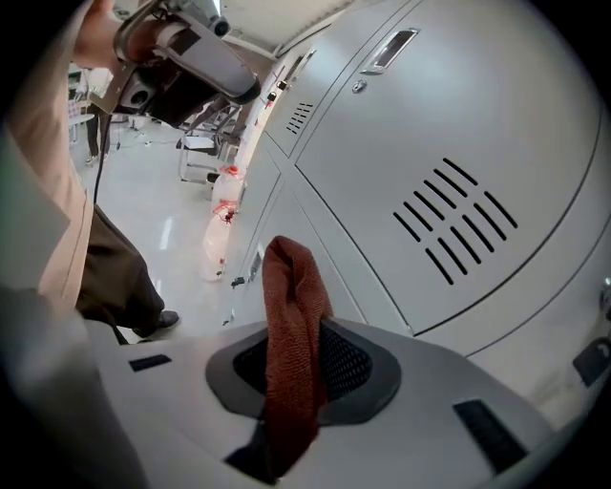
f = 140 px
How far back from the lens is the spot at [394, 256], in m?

Approx. 0.10m.

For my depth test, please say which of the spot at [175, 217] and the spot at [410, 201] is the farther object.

The spot at [175, 217].

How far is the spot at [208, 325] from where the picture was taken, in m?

Approx. 0.72m.

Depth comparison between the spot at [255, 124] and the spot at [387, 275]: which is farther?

The spot at [255, 124].

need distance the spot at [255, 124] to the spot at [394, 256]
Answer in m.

Approx. 1.83m.

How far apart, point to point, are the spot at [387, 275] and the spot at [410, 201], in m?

Approx. 0.06m.

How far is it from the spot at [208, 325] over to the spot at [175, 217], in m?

Approx. 1.04m.

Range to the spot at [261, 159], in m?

Approx. 0.35m.

